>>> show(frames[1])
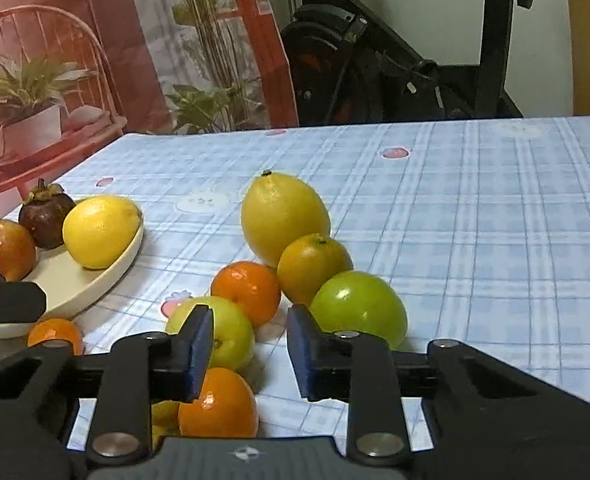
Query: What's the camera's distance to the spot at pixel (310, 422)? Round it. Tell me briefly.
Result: 8 inches or so.
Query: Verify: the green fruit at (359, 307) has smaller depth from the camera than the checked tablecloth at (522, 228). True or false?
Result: True.
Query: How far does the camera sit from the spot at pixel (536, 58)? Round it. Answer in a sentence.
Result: The camera is 41 inches from the spot at pixel (536, 58).
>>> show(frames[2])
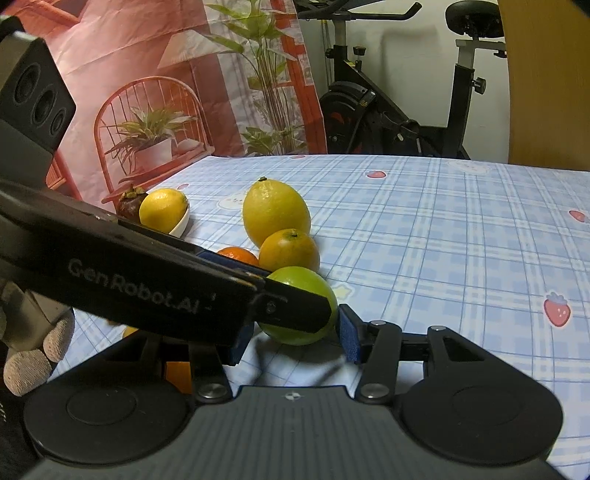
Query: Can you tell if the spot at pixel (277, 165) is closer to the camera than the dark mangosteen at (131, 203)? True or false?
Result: False.
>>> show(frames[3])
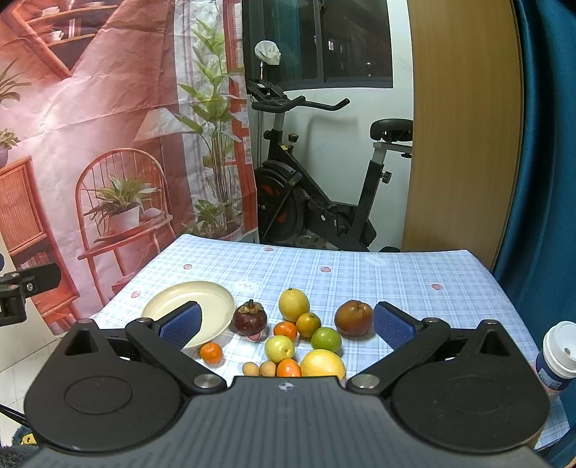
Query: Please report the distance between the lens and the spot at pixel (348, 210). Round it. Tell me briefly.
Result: 51 inches from the camera.
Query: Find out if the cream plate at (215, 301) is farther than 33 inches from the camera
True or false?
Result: False.
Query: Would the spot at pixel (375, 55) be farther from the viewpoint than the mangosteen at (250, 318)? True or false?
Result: True.
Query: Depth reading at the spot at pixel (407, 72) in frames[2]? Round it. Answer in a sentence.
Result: Its depth is about 40 inches.
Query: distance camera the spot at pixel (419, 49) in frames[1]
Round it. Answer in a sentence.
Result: The spot at pixel (419, 49) in frames[1] sits about 52 inches away.
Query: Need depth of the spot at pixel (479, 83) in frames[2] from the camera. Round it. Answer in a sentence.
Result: The camera is 23 inches from the spot at pixel (479, 83) in frames[2].
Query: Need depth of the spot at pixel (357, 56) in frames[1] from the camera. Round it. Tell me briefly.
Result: Estimated at 46 inches.
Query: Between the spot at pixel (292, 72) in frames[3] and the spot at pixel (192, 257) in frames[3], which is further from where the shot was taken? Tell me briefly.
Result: Farther: the spot at pixel (292, 72) in frames[3]
